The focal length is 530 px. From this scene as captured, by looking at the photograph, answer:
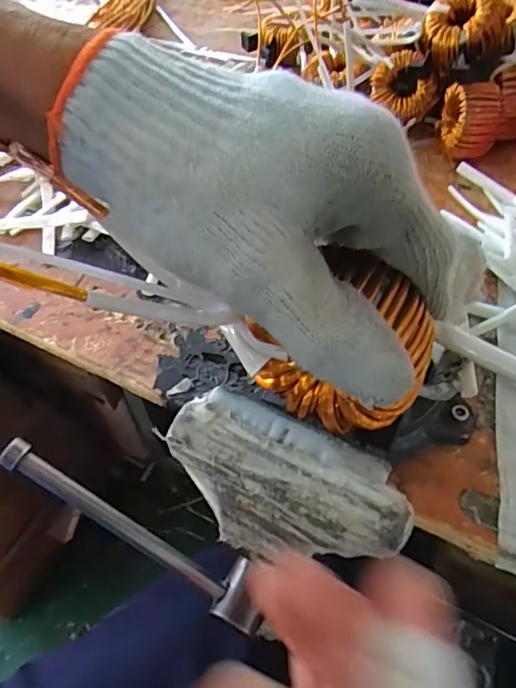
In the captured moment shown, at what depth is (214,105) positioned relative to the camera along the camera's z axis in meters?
0.16

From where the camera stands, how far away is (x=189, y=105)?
0.16 metres

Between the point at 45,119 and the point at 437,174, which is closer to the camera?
the point at 45,119

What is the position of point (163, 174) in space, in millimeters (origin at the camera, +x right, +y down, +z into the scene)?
(-29, -51, 161)

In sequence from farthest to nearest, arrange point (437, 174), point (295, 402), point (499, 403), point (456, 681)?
point (437, 174) > point (499, 403) > point (295, 402) > point (456, 681)

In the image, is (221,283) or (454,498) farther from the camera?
(454,498)

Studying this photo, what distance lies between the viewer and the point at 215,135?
0.16 m

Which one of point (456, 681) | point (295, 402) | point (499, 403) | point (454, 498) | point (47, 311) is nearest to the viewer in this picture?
point (456, 681)

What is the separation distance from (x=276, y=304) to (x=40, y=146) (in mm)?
96

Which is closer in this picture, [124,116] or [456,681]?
[456,681]

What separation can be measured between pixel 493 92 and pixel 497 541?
41.5 centimetres

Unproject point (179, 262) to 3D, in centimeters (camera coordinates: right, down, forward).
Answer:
(-2.5, -2.6, 17.0)

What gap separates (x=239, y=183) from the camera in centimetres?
15.9

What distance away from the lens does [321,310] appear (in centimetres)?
16.1

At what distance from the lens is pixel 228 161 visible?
159 millimetres

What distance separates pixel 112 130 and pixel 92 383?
0.75 meters

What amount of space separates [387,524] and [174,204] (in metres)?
0.14

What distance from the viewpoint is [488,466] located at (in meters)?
0.35

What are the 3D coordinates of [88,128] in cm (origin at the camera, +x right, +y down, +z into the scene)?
(-5.1, -6.5, 16.0)

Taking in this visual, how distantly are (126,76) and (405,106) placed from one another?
47.3 centimetres

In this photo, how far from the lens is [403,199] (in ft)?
0.56

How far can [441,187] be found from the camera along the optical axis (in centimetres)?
53.1

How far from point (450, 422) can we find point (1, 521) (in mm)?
784
